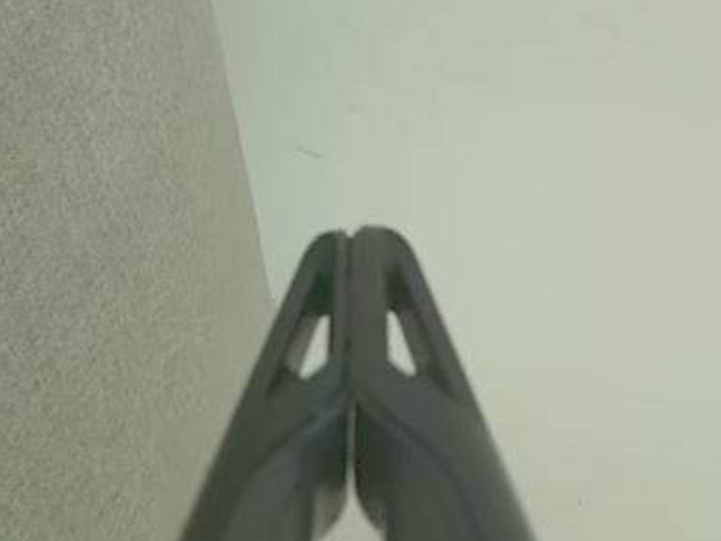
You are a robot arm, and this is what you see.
**Question:** If I'm looking through this camera, how far away is the surface at (66, 357)?
**Answer:** 28.8 cm

**Question:** Determine the distance from the surface at (62, 365) to the surface at (27, 434).
**Answer:** 3.1 cm

**Question:** Which is the closer of the two, the surface at (106, 6) or the surface at (370, 76)?
**Answer:** the surface at (106, 6)

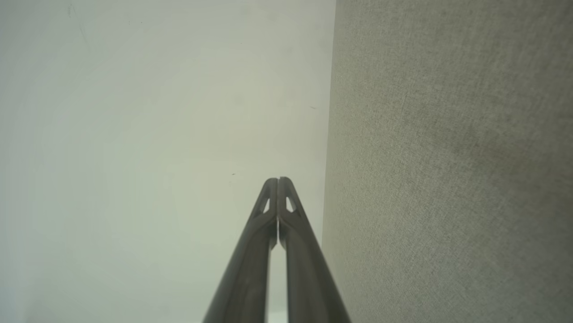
**Question:** If I'm looking through this camera, how far away is the surface at (534, 93)?
**Answer:** 9.4 cm

**Question:** Determine the distance from the surface at (63, 223) to the surface at (534, 93).
**Answer:** 76.8 cm

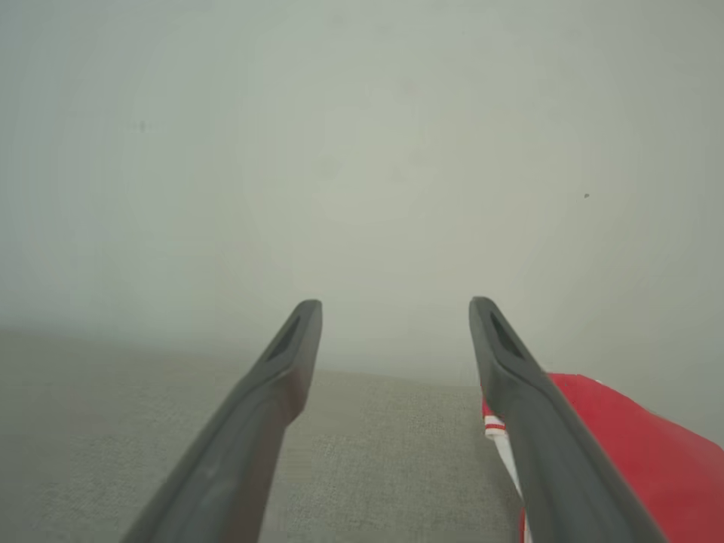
**Question:** If I'm looking through this camera, how far away is the surface at (361, 296)?
**Answer:** 54.2 cm

**Question:** Determine the distance from the surface at (347, 492) to the surface at (75, 142).
**Answer:** 58.3 cm

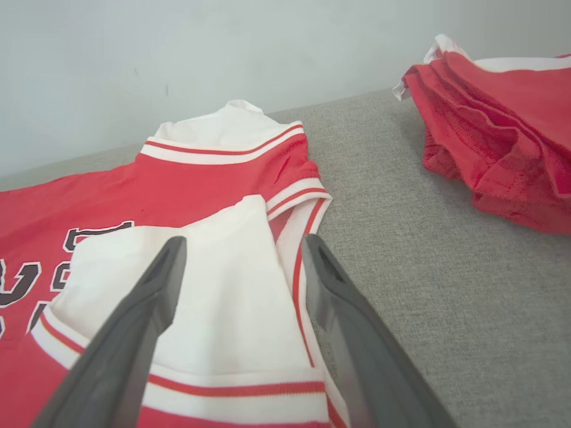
**Question:** If I'm looking through this camera, how far away is the surface at (279, 260)?
**Answer:** 16.7 cm

**Question:** Determine the distance from the surface at (557, 21) to the surface at (466, 167).
**Answer:** 43.8 cm

